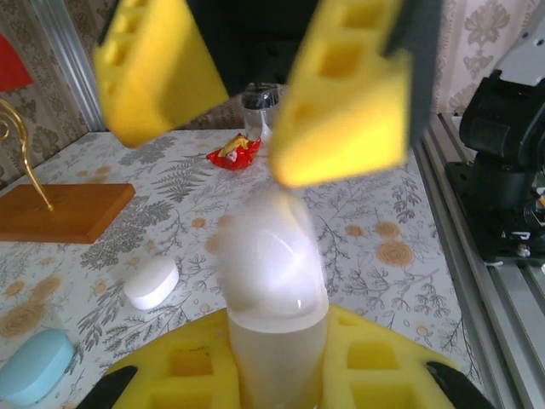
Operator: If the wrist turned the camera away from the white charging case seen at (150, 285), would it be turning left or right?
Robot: right
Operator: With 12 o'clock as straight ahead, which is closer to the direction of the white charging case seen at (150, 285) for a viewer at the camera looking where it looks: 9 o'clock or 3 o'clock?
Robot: 9 o'clock
